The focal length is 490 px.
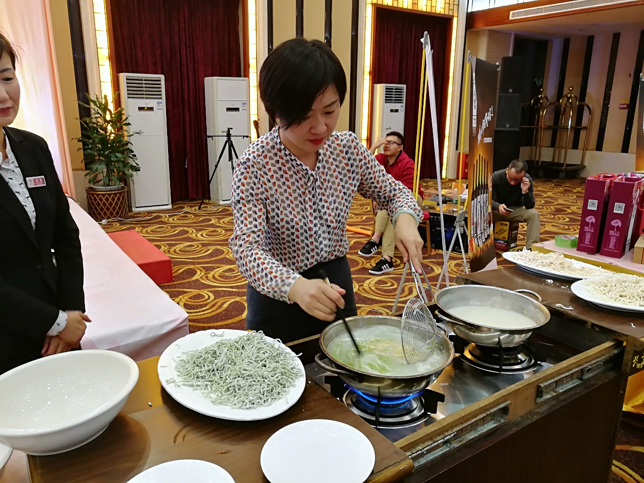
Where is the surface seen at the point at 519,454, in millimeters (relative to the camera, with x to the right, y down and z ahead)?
(431, 464, 1061)

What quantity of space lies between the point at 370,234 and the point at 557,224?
7.64 ft

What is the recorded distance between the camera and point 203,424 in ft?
2.77

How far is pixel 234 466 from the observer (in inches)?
29.4

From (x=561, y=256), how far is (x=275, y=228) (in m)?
1.18

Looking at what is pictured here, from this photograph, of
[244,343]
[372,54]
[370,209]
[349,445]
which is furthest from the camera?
[372,54]

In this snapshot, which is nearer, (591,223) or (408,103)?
(591,223)

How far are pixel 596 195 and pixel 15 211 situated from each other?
243 centimetres

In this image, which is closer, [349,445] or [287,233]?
[349,445]

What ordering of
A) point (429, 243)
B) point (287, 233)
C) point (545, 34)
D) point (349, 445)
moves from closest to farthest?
1. point (349, 445)
2. point (287, 233)
3. point (429, 243)
4. point (545, 34)

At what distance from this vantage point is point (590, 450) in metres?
1.32

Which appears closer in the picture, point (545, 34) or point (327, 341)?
point (327, 341)

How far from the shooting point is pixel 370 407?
97cm

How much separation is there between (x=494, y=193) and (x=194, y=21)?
14.2 ft

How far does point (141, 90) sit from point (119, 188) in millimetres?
1201

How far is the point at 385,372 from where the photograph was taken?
0.98m

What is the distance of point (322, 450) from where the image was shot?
77cm

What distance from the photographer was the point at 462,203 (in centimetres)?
486

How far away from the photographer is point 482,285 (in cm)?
145

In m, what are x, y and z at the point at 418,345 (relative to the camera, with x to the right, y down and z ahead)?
(0.21, 0.23, 1.07)

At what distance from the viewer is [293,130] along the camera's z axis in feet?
3.63

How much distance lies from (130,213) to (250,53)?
2.71 m

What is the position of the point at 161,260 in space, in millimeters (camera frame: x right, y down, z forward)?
(-1169, 138, 3543)
